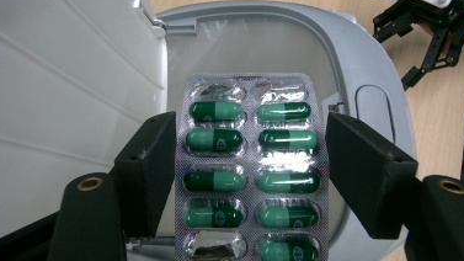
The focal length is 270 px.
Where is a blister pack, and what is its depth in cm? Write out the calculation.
Location: (251, 160)
Endpoints: (175, 167), (328, 167)
Size in pixels = 328 − 175 = 153 px
Physical size ≈ 4.9 cm
Depth = focal length × physical size ÷ size in pixels = 270 × 4.9 ÷ 153 = 8.6 cm
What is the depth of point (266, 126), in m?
0.091
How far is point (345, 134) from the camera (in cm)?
8.7
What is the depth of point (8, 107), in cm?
9.1
